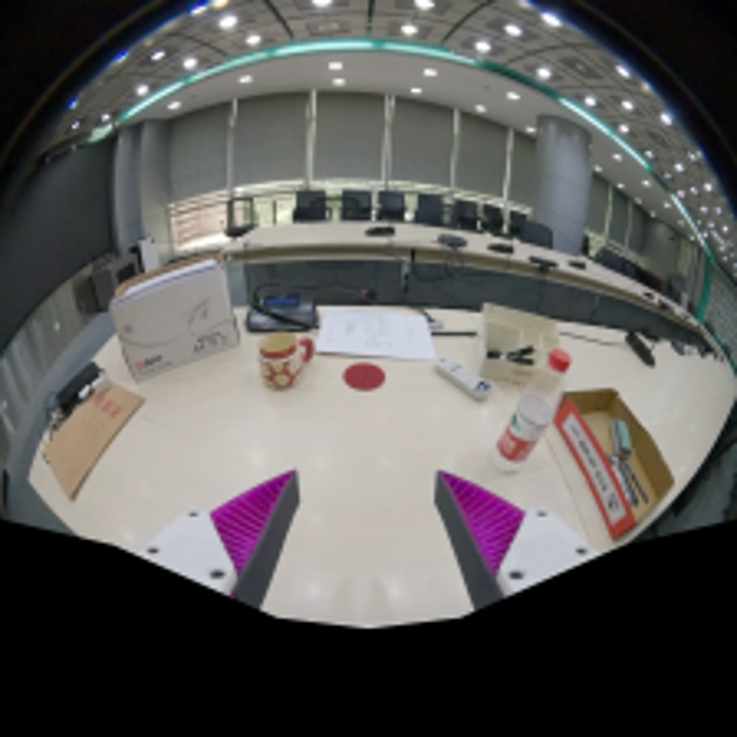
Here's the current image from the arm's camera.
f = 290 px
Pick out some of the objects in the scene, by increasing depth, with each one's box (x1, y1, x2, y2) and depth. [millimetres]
- clear plastic bottle: [494, 349, 572, 470], 345 mm
- red patterned mug: [260, 332, 316, 388], 536 mm
- white cardboard box: [109, 260, 240, 382], 542 mm
- white remote control: [434, 359, 494, 401], 578 mm
- red round coaster: [342, 362, 385, 392], 625 mm
- open cardboard box: [480, 303, 559, 385], 661 mm
- white paper sheet: [316, 309, 434, 359], 751 mm
- black office chair: [520, 220, 553, 250], 2753 mm
- black office chair: [293, 191, 332, 224], 3914 mm
- black office chair: [342, 191, 372, 220], 3916 mm
- black office chair: [375, 191, 405, 220], 4246 mm
- black office chair: [415, 194, 444, 227], 4258 mm
- black office chair: [454, 201, 480, 234], 4425 mm
- black office chair: [510, 211, 526, 237], 4824 mm
- black office chair: [480, 204, 503, 237], 4831 mm

